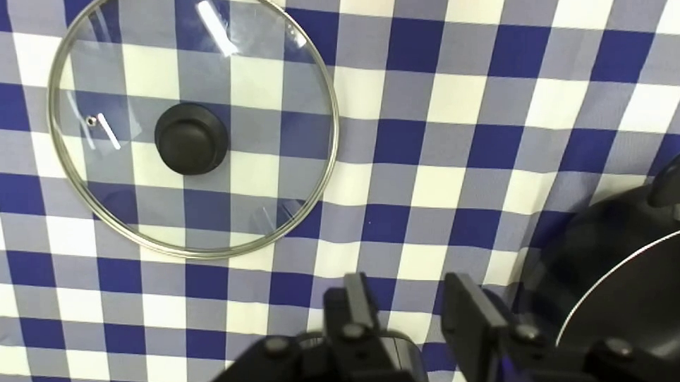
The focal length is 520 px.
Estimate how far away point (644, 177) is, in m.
0.48
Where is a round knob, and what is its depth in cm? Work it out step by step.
Position in the image: (189, 132)
Opposite edges: (175, 106), (207, 171)
Span in the image = √((207 - 175)² + (171 - 106)²) = 72 px
Real span ≈ 5.7 cm
Depth = focal length × real span / span in the image = 520 × 5.7 / 72 = 41.2 cm
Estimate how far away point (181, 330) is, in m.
0.57
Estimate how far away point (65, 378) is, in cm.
60.1
